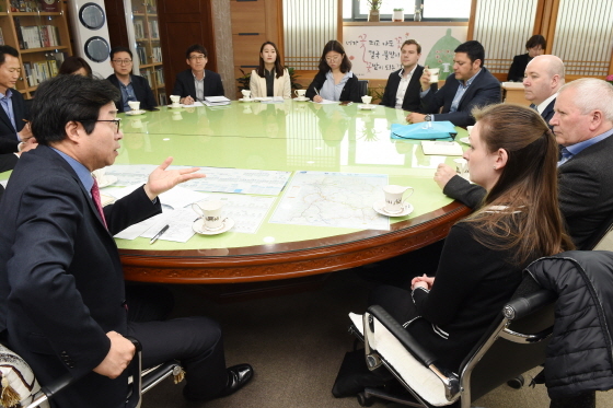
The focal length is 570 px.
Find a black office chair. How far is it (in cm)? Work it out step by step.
Position in the image: (476, 368)
Opposite edges: (358, 396), (551, 333)
Span in the image = sqrt((551 - 358)^2 + (396 - 333)^2) = 203 px
Actual span: about 63.4 cm
Depth = focal length * actual span / span in the image = 570 * 63.4 / 203 = 178.0 cm
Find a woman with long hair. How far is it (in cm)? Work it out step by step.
Position in the image: (487, 235)
Opposite edges: (435, 351), (542, 119)
Span in the image = sqrt((542 - 435)^2 + (351 - 119)^2) = 255 px
Actual span: about 81.7 cm
Depth = focal length * actual span / span in the image = 570 * 81.7 / 255 = 182.6 cm
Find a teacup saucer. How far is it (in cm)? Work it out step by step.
Position in the image: (383, 212)
Opposite edges: (372, 207), (412, 211)
Span in the image = sqrt((412 - 372)^2 + (211 - 207)^2) = 40 px
Actual span: about 16.1 cm
Depth = focal length * actual span / span in the image = 570 * 16.1 / 40 = 229.4 cm
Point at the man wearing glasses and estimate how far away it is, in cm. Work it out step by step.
Position in the image: (129, 82)
Opposite edges: (113, 48), (142, 108)
Span in the image = sqrt((142 - 113)^2 + (108 - 48)^2) = 67 px
Actual span: about 54.6 cm
Depth = focal length * actual span / span in the image = 570 * 54.6 / 67 = 464.5 cm
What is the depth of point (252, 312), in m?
3.00
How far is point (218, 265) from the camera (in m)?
2.03
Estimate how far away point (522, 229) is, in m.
1.78
